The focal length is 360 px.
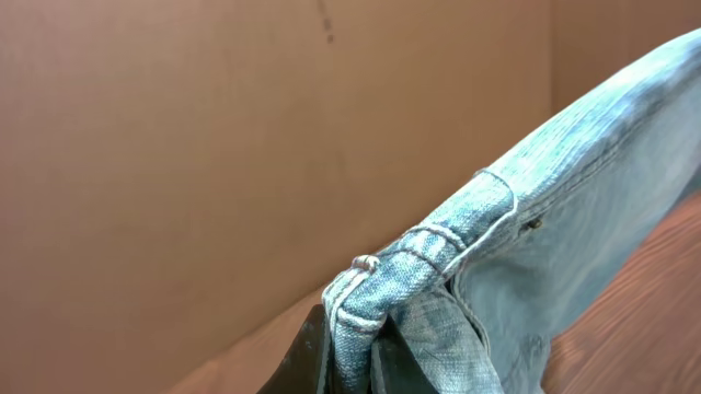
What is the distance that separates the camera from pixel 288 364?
62 millimetres

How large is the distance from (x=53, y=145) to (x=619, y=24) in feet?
3.67

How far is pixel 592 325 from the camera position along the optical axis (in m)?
0.63

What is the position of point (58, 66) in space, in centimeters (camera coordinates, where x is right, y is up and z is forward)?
(-36.5, 16.4, 43.8)

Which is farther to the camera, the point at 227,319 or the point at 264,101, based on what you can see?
the point at 227,319

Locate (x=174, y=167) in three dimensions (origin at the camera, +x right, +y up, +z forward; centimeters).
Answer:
(-28.2, 4.8, 56.2)

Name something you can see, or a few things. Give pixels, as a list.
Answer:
- shorts (438, 257)

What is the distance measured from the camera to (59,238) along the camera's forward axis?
520mm

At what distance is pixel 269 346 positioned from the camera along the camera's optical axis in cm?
76.0

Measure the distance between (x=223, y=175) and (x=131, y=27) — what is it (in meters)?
0.25

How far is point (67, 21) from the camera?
426mm

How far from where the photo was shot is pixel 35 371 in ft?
1.94

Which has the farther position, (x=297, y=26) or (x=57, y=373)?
(x=57, y=373)

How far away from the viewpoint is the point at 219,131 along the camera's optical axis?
575 mm

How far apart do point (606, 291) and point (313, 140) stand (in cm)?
62.3

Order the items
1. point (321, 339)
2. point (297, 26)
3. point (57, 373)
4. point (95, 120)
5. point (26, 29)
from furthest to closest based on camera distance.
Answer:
point (57, 373) > point (297, 26) > point (95, 120) > point (26, 29) > point (321, 339)

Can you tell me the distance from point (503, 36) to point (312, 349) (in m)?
0.92

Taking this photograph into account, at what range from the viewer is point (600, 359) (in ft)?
1.91
